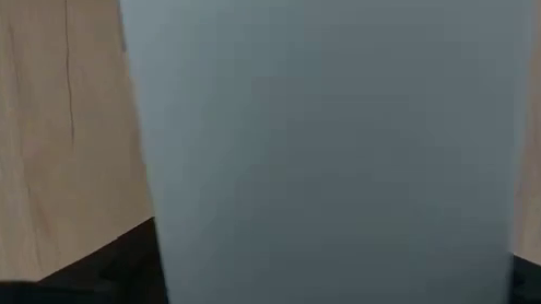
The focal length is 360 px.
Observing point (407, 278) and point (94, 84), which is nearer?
point (407, 278)

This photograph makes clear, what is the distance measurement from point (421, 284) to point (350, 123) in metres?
0.032

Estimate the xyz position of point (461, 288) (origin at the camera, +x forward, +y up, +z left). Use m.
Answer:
(0.064, -0.024, -0.034)

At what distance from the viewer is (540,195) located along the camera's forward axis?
0.123 meters

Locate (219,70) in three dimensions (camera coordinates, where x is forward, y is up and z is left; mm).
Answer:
(53, 12, 8)

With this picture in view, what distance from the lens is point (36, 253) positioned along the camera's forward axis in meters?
0.134

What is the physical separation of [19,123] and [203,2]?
11.7cm

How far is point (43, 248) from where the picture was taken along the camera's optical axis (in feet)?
0.440

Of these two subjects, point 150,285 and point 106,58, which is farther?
point 106,58

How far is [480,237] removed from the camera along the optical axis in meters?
0.061

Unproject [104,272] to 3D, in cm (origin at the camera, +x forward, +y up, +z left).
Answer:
(6.0, -2.1, 2.9)

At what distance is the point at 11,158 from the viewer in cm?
13.2

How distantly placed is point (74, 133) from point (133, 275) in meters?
0.088

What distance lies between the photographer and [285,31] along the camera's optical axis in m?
0.052

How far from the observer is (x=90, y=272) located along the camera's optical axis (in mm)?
60

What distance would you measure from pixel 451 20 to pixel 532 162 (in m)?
0.096

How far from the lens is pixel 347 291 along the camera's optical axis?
0.207ft

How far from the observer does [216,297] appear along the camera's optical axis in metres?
0.064

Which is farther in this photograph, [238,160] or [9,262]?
[9,262]

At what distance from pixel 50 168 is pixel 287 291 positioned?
113mm

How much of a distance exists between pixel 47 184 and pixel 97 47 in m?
0.056
